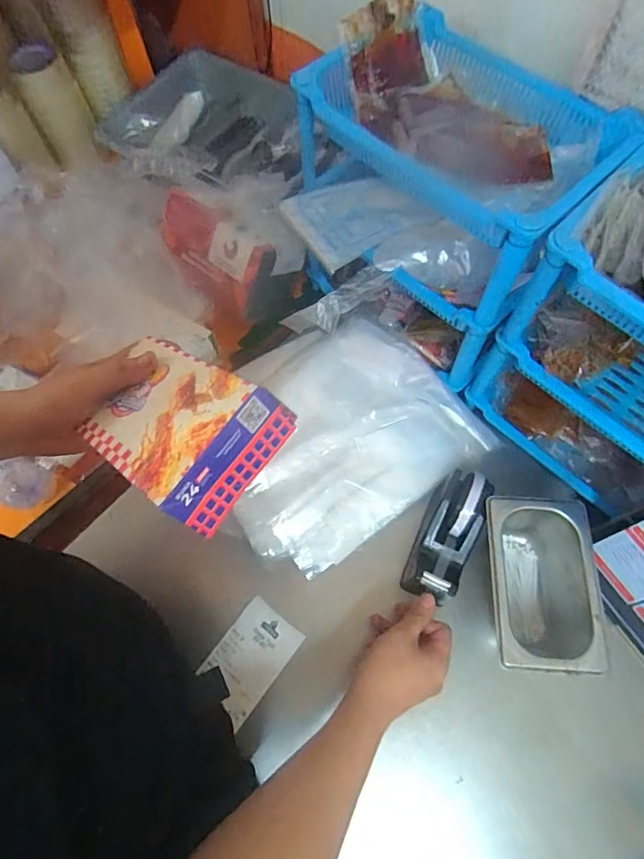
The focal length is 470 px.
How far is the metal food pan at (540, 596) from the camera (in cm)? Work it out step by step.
Endpoints: (540, 499), (553, 671)
True span ≈ 19.8 cm
Span in the image = sqrt((553 - 540)^2 + (671 - 499)^2) = 172 px
Depth = focal length * true span / span in the image = 470 * 19.8 / 172 = 54.1 cm
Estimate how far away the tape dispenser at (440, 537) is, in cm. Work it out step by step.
Endpoints: (472, 471), (421, 594)
True span ≈ 15.9 cm
Span in the image = sqrt((472 - 421)^2 + (594 - 471)^2) = 133 px
Depth = focal length * true span / span in the image = 470 * 15.9 / 133 = 56.2 cm
